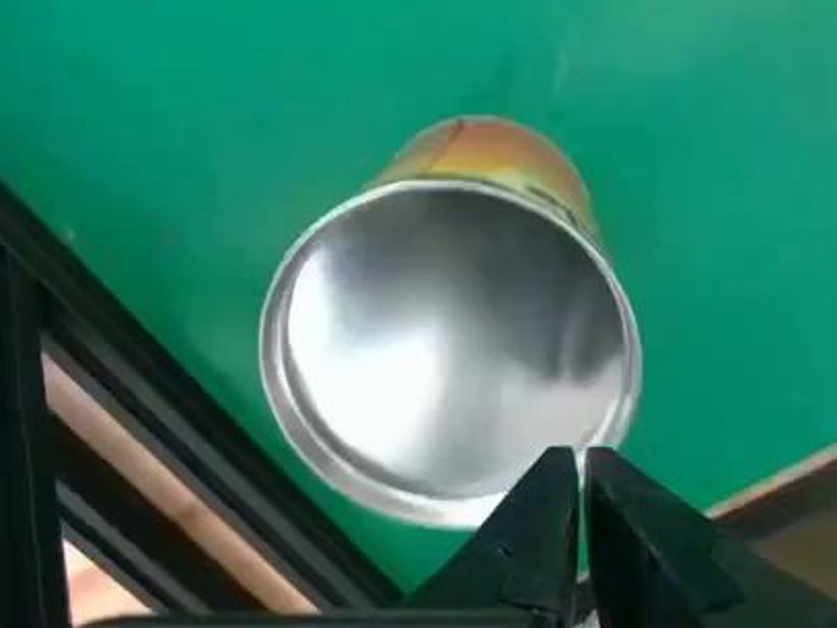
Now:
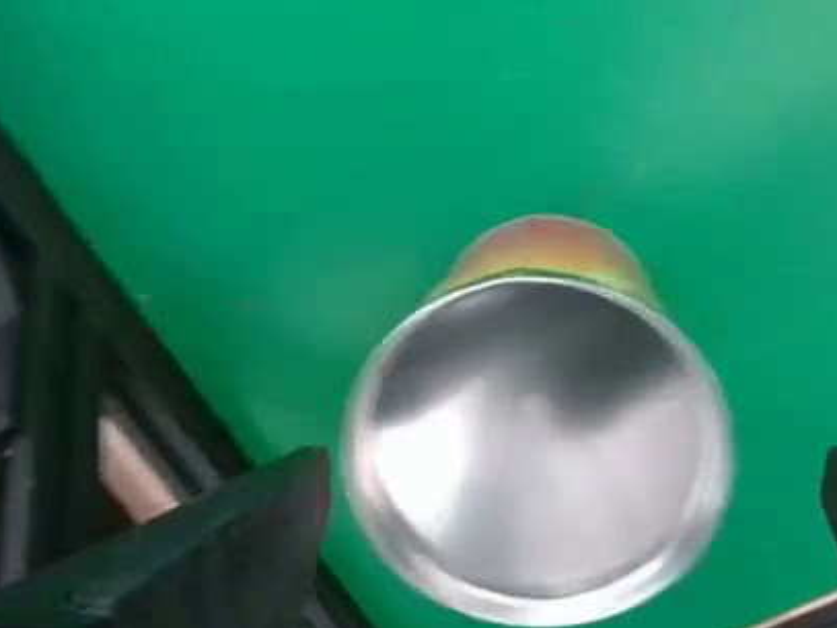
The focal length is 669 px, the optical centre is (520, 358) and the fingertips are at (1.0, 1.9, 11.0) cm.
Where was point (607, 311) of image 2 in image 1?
[512, 215]
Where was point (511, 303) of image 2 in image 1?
[410, 213]
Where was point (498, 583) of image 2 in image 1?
[431, 490]
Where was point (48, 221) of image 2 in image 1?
out of view
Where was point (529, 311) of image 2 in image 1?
[431, 221]
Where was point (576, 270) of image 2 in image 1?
[480, 173]
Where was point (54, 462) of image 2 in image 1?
out of view
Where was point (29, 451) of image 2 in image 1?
out of view
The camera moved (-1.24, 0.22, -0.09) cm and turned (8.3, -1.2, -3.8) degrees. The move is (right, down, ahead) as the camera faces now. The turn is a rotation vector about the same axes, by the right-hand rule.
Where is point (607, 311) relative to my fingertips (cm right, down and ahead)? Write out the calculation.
In image 1: (512, 215)
Lens distortion: small
Without the rotation = (512, 215) rotated by (-8.3, 1.2, 3.8) degrees = (532, 314)
Shift in x = 532 - 607 = -75 px
Pixels from centre = 532 - 520 = 12 px
Depth = (focal length · move right - pixels from centre · move ahead) / shift = (669 · (-1.24) - 12 · (-0.09)) / (-75) = (-829.56 - (-1.08)) / (-75) = -828.48 / (-75) = 11.0 cm
Right of the camera = (x - centre x) · depth / focal length = (607 - 520) · 11.0 / 669 = 1.4 cm
Down from the camera = (y - centre y) · depth / focal length = (311 - 358) · 11.0 / 669 = -0.8 cm
From the fingertips = (right, down, depth) - fingertips = (1.4, -0.8, 11.0) - (1.0, 1.9, 11.0) = (0.4, -2.7, 0.0) cm
Between the fingers? no
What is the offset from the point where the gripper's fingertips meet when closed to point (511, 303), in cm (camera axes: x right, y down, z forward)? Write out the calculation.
In image 1: (410, 213)
Lens distortion: small
Without the rotation = (410, 213) rotated by (-8.3, 1.2, 3.8) degrees = (433, 306)
Shift in x = 433 - 511 = -78 px
Pixels from centre = 433 - 520 = -87 px
Depth = (focal length · move right - pixels from centre · move ahead) / shift = (669 · (-1.24) - (-87) · (-0.09)) / (-78) = (-829.56 - 7.83) / (-78) = -837.39 / (-78) = 10.7 cm
Right of the camera = (x - centre x) · depth / focal length = (511 - 520) · 10.7 / 669 = -0.1 cm
Down from the camera = (y - centre y) · depth / focal length = (303 - 358) · 10.7 / 669 = -0.9 cm
From the fingertips = (right, down, depth) - fingertips = (-0.1, -0.9, 10.7) - (1.0, 1.9, 11.0) = (-1.1, -2.8, -0.3) cm
Between the fingers? no
